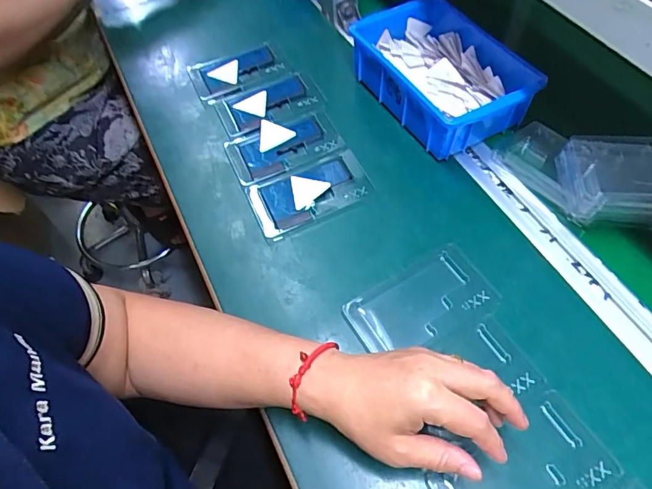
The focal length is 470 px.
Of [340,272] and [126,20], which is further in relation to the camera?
[126,20]

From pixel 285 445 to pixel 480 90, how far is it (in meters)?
0.429

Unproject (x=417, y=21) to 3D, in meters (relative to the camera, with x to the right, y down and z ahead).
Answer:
(0.115, -0.281, 0.586)

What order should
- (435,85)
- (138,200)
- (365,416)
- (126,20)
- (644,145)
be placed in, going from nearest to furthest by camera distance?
1. (365,416)
2. (644,145)
3. (435,85)
4. (126,20)
5. (138,200)

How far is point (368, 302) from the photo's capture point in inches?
17.02

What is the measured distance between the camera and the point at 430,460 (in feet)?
1.020

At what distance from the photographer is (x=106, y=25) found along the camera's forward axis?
0.710 m

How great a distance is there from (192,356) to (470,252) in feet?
0.880

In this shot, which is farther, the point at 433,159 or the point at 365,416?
the point at 433,159

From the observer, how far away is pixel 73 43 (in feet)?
2.613

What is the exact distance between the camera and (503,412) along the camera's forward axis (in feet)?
1.049

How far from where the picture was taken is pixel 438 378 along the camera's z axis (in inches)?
12.03

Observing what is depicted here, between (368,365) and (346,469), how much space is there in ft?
0.317

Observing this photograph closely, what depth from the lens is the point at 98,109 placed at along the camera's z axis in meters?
0.800

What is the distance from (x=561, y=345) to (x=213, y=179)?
1.255 feet

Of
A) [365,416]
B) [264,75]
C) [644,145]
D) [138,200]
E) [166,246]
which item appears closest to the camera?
[365,416]

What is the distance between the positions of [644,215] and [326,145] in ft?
1.059

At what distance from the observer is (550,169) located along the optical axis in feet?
1.666

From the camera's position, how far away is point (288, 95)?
580 mm

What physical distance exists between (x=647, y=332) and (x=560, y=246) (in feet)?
0.343

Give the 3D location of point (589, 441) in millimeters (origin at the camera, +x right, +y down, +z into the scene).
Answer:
(203, 151, 358)

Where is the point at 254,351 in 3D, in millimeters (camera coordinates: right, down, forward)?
(-55, 82, 359)

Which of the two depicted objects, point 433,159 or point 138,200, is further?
point 138,200
